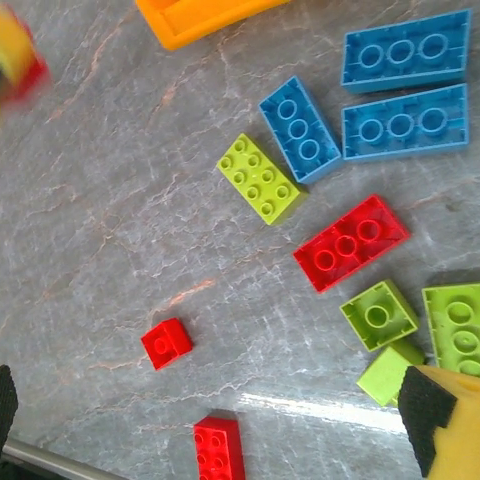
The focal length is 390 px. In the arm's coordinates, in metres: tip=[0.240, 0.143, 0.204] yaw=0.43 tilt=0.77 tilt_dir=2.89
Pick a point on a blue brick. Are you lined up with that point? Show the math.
Blue brick: at (295, 120)
Where the gripper would land, going straight down: (381, 294)
Offset right in the picture ≈ -0.051 m
Offset up in the picture ≈ 0.111 m
Picture right, in the arm's axes = (cos(yaw), sin(yaw)) = (cos(0.43), sin(0.43)) = (0.909, 0.417)
Picture up, in the arm's axes = (-sin(yaw), cos(yaw)) = (-0.417, 0.909)
Move = offset right × picture right + offset up × picture up = -0.051 × (0.909, 0.417) + 0.111 × (-0.417, 0.909) = (-0.093, 0.080) m
Target = tip + move = (0.240, 0.143) + (-0.093, 0.080) = (0.147, 0.223) m
Distance to move = √((-0.093)² + 0.080²) = 0.123 m
Lined up (within 0.02 m)? 0.123 ≥ 0.02, so no
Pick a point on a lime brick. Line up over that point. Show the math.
Lime brick: at (379, 314)
Where the gripper would land, going straight down: (381, 294)
Offset right in the picture ≈ -0.001 m
Offset up in the picture ≈ -0.012 m
Picture right, in the arm's axes = (cos(yaw), sin(yaw)) = (cos(0.43), sin(0.43)) = (0.909, 0.417)
Picture up, in the arm's axes = (-sin(yaw), cos(yaw)) = (-0.417, 0.909)
Move = offset right × picture right + offset up × picture up = -0.001 × (0.909, 0.417) + (-0.012) × (-0.417, 0.909) = (0.004, -0.011) m
Target = tip + move = (0.240, 0.143) + (0.004, -0.011) = (0.244, 0.132) m
Distance to move = √(0.004² + (-0.011)²) = 0.012 m
Lined up already (within 0.02 m)? 0.012 < 0.02, so yes
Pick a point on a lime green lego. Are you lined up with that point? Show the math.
Lime green lego: at (271, 194)
Where the gripper would land, going straight down: (381, 294)
Offset right in the picture ≈ -0.070 m
Offset up in the picture ≈ 0.064 m
Picture right, in the arm's axes = (cos(yaw), sin(yaw)) = (cos(0.43), sin(0.43)) = (0.909, 0.417)
Picture up, in the arm's axes = (-sin(yaw), cos(yaw)) = (-0.417, 0.909)
Move = offset right × picture right + offset up × picture up = -0.070 × (0.909, 0.417) + 0.064 × (-0.417, 0.909) = (-0.090, 0.029) m
Target = tip + move = (0.240, 0.143) + (-0.090, 0.029) = (0.150, 0.172) m
Distance to move = √((-0.090)² + 0.029²) = 0.095 m
Lined up (within 0.02 m)? 0.095 ≥ 0.02, so no
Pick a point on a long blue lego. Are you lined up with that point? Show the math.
Long blue lego: at (424, 50)
Where the gripper would land, going straight down: (381, 294)
Offset right in the picture ≈ 0.024 m
Offset up in the picture ≈ 0.139 m
Picture right, in the arm's axes = (cos(yaw), sin(yaw)) = (cos(0.43), sin(0.43)) = (0.909, 0.417)
Picture up, in the arm's axes = (-sin(yaw), cos(yaw)) = (-0.417, 0.909)
Move = offset right × picture right + offset up × picture up = 0.024 × (0.909, 0.417) + 0.139 × (-0.417, 0.909) = (-0.036, 0.136) m
Target = tip + move = (0.240, 0.143) + (-0.036, 0.136) = (0.204, 0.279) m
Distance to move = √((-0.036)² + 0.136²) = 0.141 m
Lined up (within 0.02 m)? 0.141 ≥ 0.02, so no
